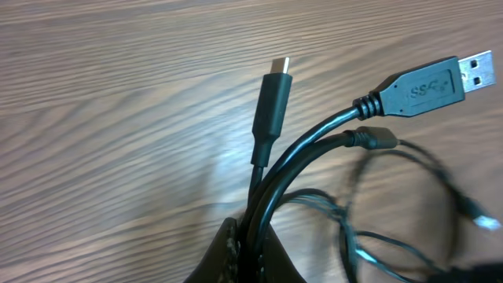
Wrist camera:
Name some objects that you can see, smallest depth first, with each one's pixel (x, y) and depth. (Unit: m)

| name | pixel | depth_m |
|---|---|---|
| thin black cable | [258, 226] | 0.082 |
| thin black cable | [375, 260] | 0.261 |

